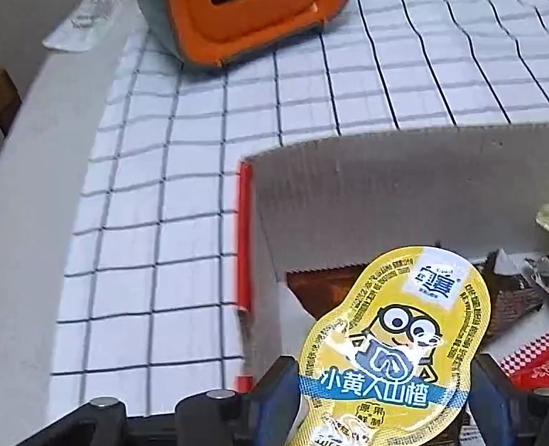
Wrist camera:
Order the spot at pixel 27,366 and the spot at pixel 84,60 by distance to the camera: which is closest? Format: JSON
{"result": "spot at pixel 27,366"}
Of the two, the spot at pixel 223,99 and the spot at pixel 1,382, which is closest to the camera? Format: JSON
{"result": "spot at pixel 1,382"}
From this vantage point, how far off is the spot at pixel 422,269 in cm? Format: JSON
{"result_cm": 16.2}
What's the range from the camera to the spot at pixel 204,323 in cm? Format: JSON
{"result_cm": 33.0}
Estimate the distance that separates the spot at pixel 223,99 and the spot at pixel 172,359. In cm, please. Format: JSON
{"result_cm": 24.8}
